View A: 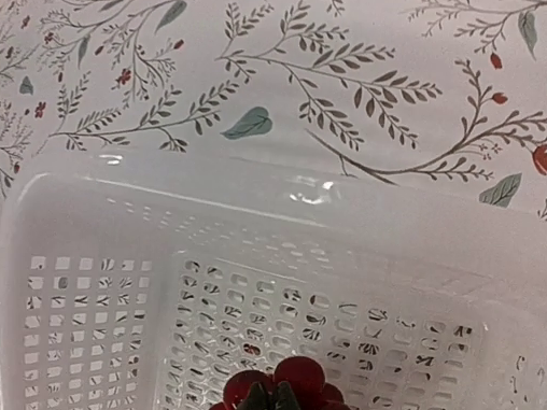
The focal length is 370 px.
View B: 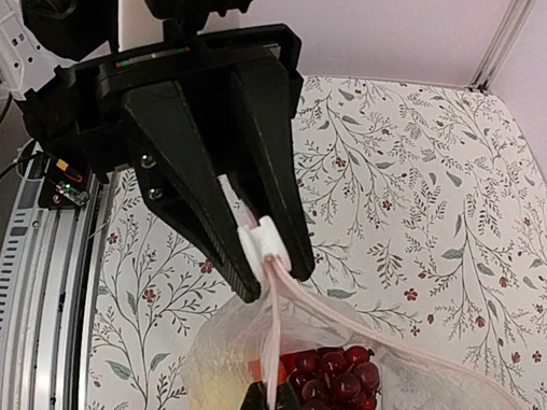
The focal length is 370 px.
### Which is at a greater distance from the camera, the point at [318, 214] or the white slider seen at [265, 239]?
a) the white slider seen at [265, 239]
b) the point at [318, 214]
b)

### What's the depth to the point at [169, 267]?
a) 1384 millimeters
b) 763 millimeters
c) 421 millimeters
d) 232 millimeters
c)

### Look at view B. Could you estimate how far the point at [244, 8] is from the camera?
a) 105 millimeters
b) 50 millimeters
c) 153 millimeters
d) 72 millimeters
a)

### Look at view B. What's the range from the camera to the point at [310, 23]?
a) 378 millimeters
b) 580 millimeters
b)

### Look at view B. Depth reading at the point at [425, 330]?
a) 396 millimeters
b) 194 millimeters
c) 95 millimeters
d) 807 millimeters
a)

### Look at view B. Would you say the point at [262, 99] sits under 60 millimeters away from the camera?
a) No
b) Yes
a)

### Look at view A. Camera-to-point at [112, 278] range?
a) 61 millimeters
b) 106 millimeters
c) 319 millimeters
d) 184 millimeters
d)

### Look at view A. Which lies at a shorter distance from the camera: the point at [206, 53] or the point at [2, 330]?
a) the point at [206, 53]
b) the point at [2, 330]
b)

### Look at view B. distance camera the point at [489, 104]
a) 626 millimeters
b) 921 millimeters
a)

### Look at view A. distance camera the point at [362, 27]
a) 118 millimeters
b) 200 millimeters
b)

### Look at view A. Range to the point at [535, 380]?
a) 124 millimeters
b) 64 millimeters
a)

